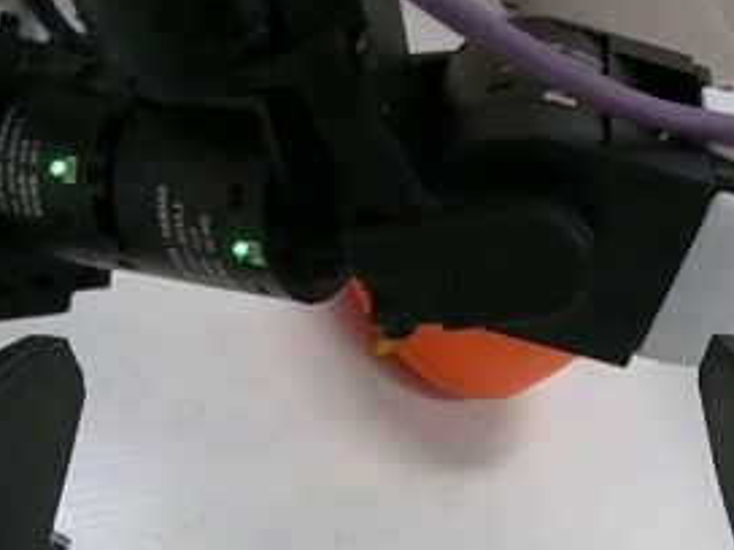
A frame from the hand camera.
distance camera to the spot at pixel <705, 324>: 25cm
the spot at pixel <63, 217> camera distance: 28cm
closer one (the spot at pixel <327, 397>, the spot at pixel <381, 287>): the spot at pixel <381, 287>
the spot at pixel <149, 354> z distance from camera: 45cm
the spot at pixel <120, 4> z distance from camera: 23cm
